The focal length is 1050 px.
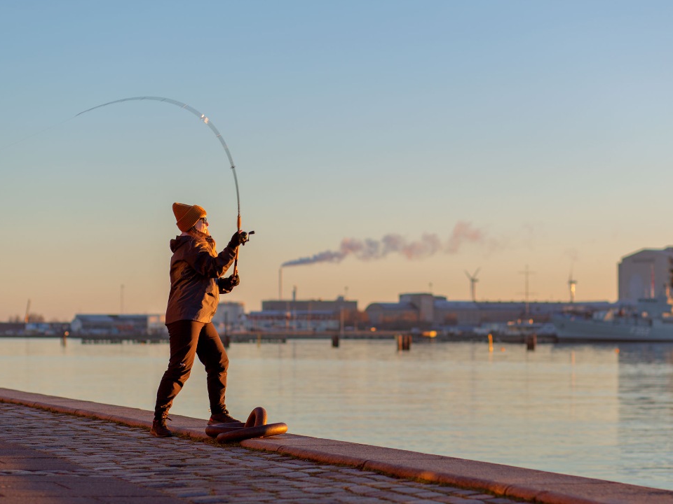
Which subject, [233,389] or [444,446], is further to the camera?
[233,389]

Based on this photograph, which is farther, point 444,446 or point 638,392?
point 638,392

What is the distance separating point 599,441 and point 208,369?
18.9 meters

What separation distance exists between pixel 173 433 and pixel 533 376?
54.6 m

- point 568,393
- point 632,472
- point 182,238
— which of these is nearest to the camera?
point 182,238

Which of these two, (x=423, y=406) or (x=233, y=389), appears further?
(x=233, y=389)

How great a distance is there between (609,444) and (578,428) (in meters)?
4.04

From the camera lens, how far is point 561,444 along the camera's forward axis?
2616 centimetres

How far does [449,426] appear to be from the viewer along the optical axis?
30.5 metres

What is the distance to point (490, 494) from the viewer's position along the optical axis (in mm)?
6731

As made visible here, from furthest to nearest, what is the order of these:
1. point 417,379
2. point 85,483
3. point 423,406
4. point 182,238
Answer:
1. point 417,379
2. point 423,406
3. point 182,238
4. point 85,483

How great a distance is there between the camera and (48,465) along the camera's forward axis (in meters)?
8.06

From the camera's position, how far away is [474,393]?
1804 inches

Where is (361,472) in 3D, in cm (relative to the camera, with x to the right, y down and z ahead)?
(19, 166, 785)

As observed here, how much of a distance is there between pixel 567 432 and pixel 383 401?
11.8 metres

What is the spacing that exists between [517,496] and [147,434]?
5.05 metres

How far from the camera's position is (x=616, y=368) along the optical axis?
235 ft

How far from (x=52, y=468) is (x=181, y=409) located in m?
29.1

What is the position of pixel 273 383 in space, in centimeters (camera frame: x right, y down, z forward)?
(-323, 678, 5407)

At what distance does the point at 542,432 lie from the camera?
28.9 metres

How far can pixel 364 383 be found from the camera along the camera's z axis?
5289 cm

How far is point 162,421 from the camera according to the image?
33.4 ft

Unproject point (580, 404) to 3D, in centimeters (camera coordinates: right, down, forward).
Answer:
(918, 578, 3922)
